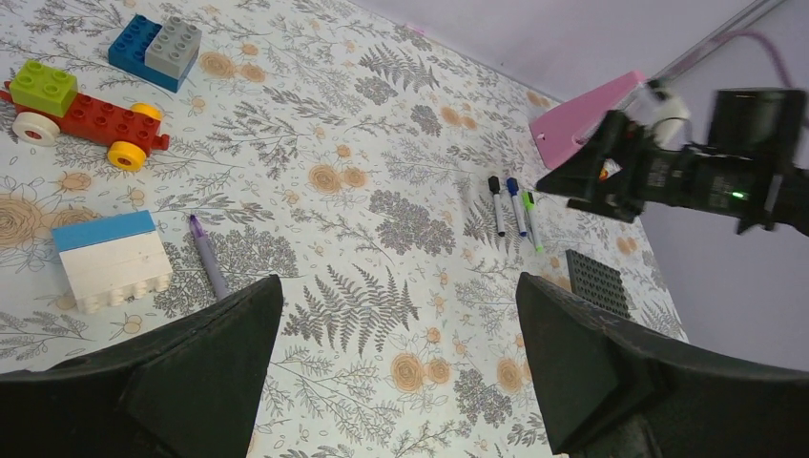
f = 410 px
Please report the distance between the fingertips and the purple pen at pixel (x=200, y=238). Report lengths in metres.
about 0.287 m
